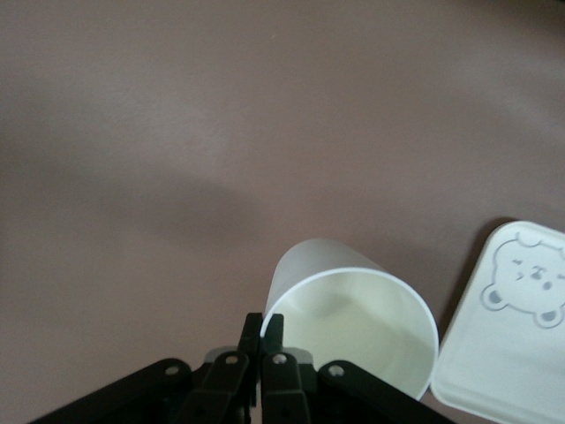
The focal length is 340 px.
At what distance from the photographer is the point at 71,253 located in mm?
394

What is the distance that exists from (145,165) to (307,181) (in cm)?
18.0

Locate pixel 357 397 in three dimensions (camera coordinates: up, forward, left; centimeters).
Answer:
(-5.2, 9.8, -2.1)

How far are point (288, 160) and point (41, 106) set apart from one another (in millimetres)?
279

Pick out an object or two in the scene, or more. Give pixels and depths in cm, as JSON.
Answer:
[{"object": "tray", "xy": [503, 354], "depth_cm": 38.0}]

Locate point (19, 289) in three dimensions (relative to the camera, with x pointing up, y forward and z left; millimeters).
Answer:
(-87, 403, 315)

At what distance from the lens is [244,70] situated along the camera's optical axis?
358 millimetres

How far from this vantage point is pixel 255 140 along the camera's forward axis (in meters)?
0.367

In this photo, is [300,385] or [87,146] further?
[87,146]

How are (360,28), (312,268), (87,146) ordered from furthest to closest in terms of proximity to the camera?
(87,146)
(360,28)
(312,268)

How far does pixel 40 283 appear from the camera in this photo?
15.77 inches

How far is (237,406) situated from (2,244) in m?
0.433

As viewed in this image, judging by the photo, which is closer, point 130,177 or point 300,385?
point 300,385

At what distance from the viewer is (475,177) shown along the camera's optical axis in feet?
1.183

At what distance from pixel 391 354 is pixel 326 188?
8.56 inches

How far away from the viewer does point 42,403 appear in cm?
42.0

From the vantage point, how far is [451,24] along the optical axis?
342 mm

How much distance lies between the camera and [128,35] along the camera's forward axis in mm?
360
